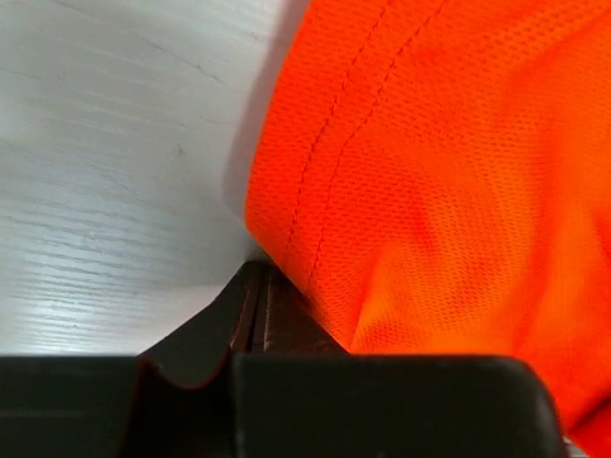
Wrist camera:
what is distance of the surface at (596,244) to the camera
Around 0.149 metres
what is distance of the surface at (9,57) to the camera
Around 0.085 metres
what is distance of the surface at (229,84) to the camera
Around 0.098 metres
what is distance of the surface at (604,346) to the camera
Around 0.184 metres
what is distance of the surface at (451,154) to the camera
Around 0.117 metres
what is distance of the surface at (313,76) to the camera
Around 0.099 metres
